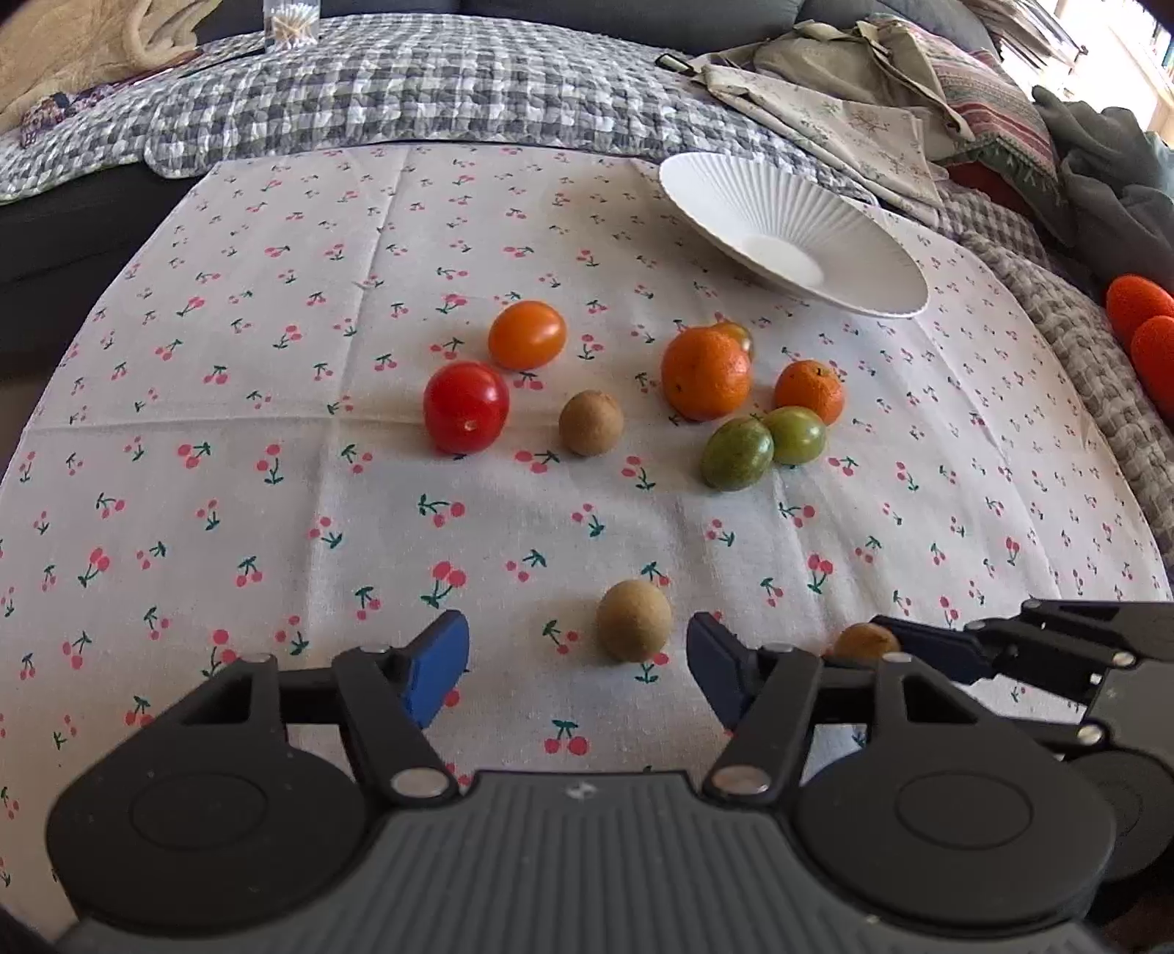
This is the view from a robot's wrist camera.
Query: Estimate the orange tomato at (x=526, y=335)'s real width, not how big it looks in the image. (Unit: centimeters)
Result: Close to 3.7 cm.
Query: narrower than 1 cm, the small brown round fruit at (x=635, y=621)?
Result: Nope
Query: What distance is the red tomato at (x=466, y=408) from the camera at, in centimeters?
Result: 20.2 cm.
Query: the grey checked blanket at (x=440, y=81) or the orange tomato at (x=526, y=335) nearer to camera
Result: The orange tomato sits closer.
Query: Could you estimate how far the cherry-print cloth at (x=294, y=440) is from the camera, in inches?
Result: Approximately 8.2 in.
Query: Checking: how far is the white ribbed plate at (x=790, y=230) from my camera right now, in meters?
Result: The camera is 0.384 m from the white ribbed plate at (x=790, y=230).
